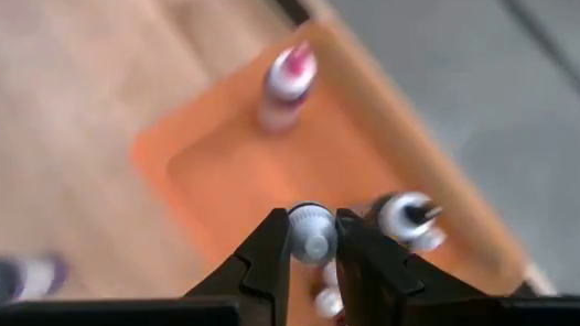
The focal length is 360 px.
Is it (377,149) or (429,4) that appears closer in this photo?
(377,149)

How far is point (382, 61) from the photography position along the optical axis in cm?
113.2

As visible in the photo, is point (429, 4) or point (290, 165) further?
point (429, 4)

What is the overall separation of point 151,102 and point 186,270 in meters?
0.14

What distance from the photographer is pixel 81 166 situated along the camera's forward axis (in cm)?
28.6

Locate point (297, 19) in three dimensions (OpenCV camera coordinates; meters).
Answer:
(0.007, -0.138, 0.342)

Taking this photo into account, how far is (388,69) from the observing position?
1118 mm

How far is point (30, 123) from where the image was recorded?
28.6cm

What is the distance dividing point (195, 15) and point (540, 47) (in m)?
1.32

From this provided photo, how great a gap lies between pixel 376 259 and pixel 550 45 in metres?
1.51

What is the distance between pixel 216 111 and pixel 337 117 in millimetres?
110

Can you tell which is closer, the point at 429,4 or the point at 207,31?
the point at 207,31

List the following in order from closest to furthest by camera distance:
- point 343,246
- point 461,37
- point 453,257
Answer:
point 343,246 → point 453,257 → point 461,37

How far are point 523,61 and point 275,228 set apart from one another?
55.27 inches

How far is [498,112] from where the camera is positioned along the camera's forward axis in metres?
1.15

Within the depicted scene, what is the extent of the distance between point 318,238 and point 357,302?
0.02m

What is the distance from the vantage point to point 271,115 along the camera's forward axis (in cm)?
27.3

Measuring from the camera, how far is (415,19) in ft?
3.84

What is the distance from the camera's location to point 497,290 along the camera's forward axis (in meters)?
0.32

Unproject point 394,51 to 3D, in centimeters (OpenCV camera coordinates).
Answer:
(32.9, -35.4, 113.4)

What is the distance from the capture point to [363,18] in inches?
44.69

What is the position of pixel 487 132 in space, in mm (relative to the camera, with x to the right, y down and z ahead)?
(620, -95, 1131)

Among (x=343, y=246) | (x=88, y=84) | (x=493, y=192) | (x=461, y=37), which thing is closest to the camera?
(x=343, y=246)
